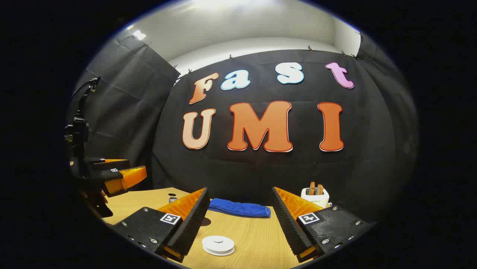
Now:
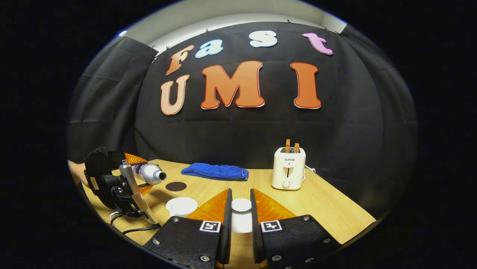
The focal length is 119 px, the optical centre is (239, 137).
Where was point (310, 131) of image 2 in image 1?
[331, 172]
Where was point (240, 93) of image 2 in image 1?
[269, 137]
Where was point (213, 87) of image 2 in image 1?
[242, 127]
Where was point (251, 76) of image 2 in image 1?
[281, 119]
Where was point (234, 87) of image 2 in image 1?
[264, 130]
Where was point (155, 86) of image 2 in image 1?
[176, 113]
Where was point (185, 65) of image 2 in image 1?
[210, 97]
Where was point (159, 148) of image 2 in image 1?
[176, 178]
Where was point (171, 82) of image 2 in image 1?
[195, 113]
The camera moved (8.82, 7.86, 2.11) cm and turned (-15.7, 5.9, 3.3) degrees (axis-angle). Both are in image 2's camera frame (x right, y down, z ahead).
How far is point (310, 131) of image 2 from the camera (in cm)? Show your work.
Same point in image 1: (331, 172)
Lens distortion: too large to triangulate
Estimated depth ≈ 53.5 cm
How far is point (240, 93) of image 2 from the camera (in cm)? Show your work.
Same point in image 1: (269, 137)
Lens distortion: too large to triangulate
Estimated depth ≈ 61.7 cm
